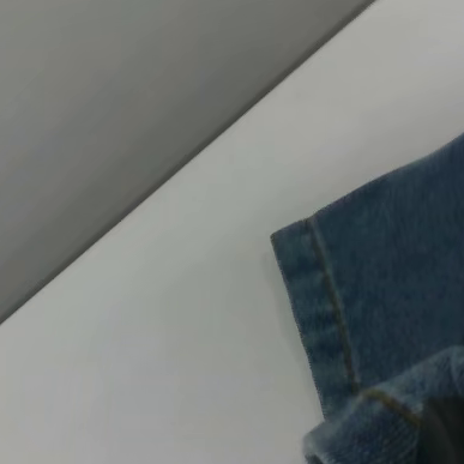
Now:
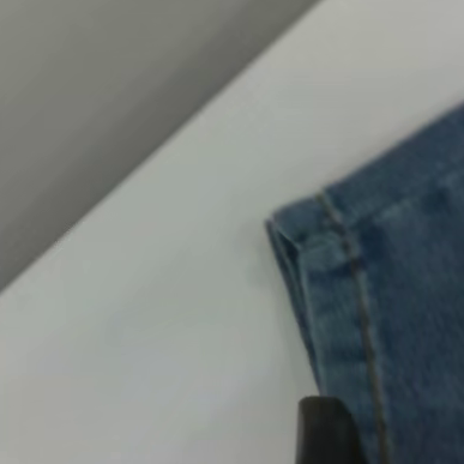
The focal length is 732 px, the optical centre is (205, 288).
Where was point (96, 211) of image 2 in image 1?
[119, 239]
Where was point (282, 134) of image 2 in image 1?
[295, 174]
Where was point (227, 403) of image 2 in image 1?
[239, 422]
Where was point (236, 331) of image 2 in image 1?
[249, 355]
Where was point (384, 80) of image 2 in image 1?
[390, 128]
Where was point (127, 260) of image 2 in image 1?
[148, 286]
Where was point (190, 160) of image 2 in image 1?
[208, 194]
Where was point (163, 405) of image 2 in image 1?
[179, 423]
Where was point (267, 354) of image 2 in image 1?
[278, 377]
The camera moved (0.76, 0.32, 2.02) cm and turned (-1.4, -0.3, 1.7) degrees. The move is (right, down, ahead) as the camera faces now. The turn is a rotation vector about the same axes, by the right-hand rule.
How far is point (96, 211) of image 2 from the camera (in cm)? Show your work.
In image 1: (119, 239)
Lens distortion: small
Corrected for the turn = (119, 239) rotated by (1.4, 0.3, -1.7) degrees = (121, 224)
Disparity in x = 121 − 96 = 25 px
Pixels from centre = 121 − 205 = -84 px
Depth = (focal length × move right − pixels from centre × move ahead) ÷ disparity = (732 × 0.76 − (-84) × 2.02) ÷ 25 = (556.32 − (-169.68)) ÷ 25 = 726 ÷ 25 = 29.0 cm
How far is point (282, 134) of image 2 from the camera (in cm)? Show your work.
In image 1: (295, 174)
Lens distortion: small
Corrected for the turn = (295, 174) rotated by (1.4, 0.3, -1.7) degrees = (296, 153)
Disparity in y = 153 − 134 = 19 px
Pixels from centre = 153 − 288 = -135 px
Depth = (focal length × move down − pixels from centre × move ahead) ÷ disparity = (732 × 0.32 − (-135) × 2.02) ÷ 19 = (234.24 − (-272.7)) ÷ 19 = 506.94 ÷ 19 = 26.7 cm
